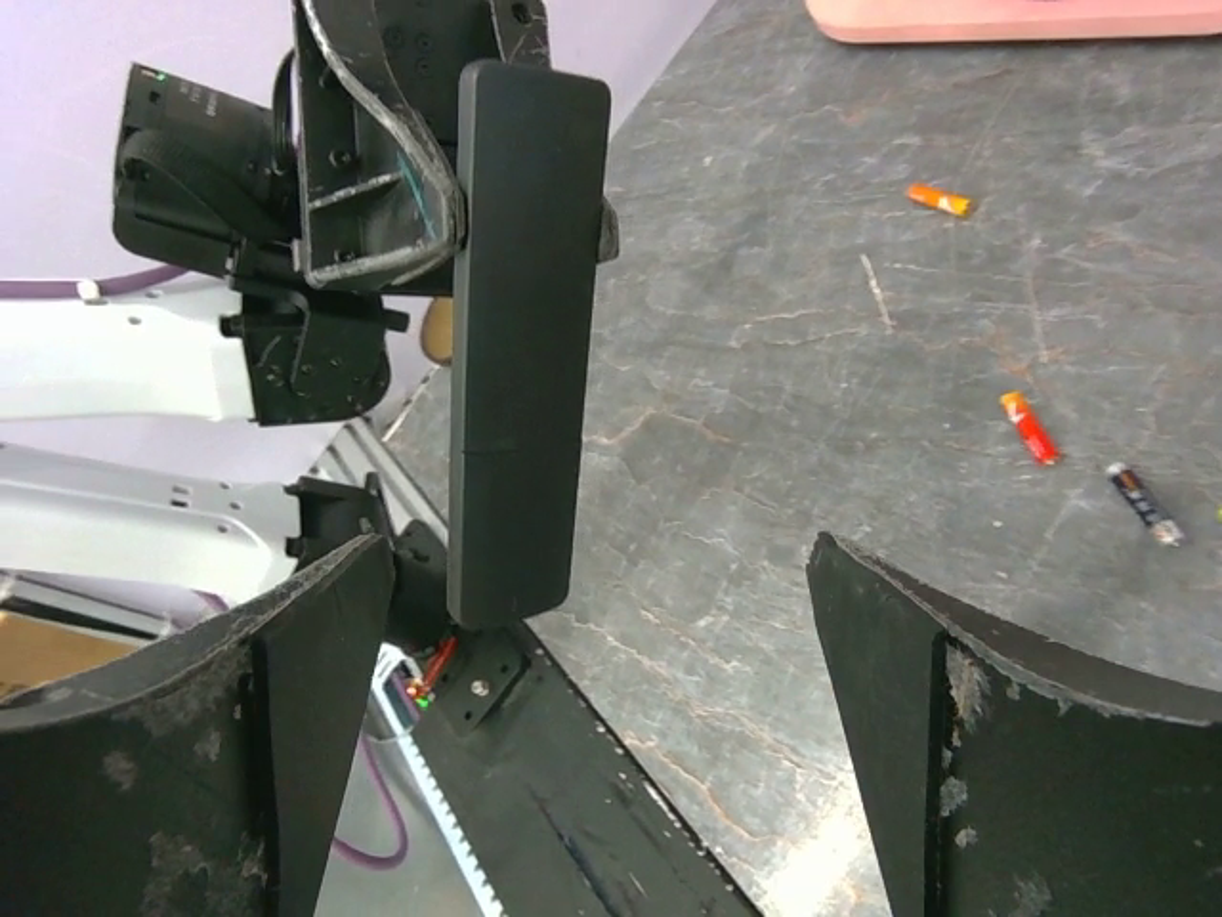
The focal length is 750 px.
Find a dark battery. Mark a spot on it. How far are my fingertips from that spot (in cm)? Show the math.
Where the fingertips would meet: pixel (596, 551), depth ≈ 14.9 cm
Dark battery: pixel (1121, 476), depth ≈ 33.2 cm
Forward = object depth − fingertip depth = 33.2 − 14.9 = 18.3 cm
Right of the fingertips ≈ 23.4 cm
Down from the fingertips ≈ -1.1 cm
Distance = √(forward² + right² + down²) = √(18.3² + 23.4² + (-1.1)²) = 29.7 cm
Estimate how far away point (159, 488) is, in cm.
41.4
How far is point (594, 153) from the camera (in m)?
0.185
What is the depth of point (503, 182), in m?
0.176
